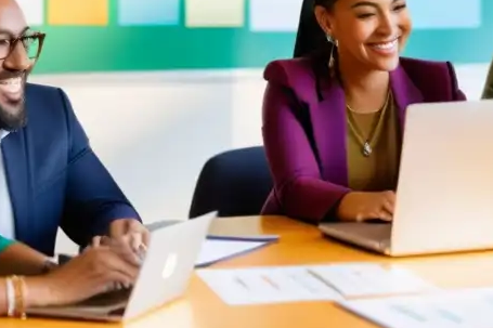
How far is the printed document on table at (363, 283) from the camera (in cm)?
203.7
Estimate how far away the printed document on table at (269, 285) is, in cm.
200.4
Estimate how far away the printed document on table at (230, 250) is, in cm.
229.7
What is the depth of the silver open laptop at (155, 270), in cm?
181.6
